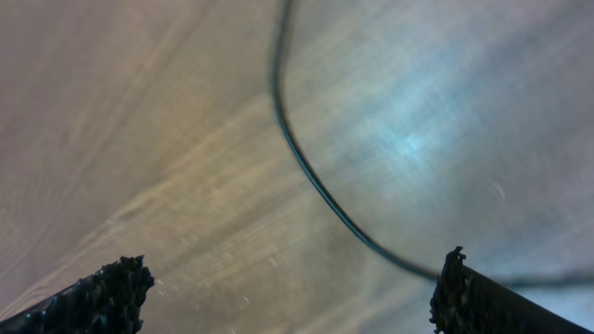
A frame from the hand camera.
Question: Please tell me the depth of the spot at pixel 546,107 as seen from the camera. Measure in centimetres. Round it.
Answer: Roughly 16 cm from the viewpoint.

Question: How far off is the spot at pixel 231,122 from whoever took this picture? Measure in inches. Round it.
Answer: The spot at pixel 231,122 sits about 10 in away.

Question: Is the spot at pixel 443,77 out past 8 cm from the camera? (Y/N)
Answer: Y

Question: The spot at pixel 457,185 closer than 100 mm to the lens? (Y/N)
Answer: N

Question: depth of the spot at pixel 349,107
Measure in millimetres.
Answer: That's 203 mm.

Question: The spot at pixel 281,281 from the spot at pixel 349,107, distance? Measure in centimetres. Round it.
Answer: About 14 cm apart.

